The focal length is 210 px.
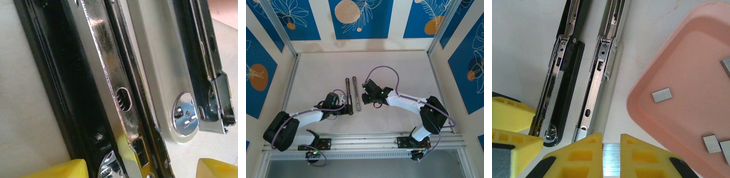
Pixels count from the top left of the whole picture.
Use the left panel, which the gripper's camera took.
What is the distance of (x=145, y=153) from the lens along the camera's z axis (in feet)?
0.290

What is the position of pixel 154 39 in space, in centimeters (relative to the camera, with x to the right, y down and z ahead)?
(2.0, -2.8, 11.7)

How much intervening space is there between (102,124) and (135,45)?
4.9cm

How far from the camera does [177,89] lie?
12.8cm

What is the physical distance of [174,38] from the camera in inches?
4.68

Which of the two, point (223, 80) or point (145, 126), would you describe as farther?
point (223, 80)

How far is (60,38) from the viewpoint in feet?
0.288

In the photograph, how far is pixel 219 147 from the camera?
0.573 feet

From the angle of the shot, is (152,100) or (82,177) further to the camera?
(152,100)

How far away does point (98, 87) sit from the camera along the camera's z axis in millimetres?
83

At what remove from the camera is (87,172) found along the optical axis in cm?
9.7

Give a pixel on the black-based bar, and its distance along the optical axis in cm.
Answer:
[63,96], 9.1 cm

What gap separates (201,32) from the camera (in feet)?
0.339

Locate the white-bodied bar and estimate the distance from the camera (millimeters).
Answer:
[146,54], 120 millimeters

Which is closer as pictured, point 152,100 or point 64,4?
point 64,4

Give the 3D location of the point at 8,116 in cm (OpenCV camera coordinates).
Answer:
(-4.2, 1.1, 8.6)

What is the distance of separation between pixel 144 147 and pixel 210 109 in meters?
0.048

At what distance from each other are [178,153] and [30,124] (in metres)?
0.099

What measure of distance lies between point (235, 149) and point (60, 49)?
18.2 cm
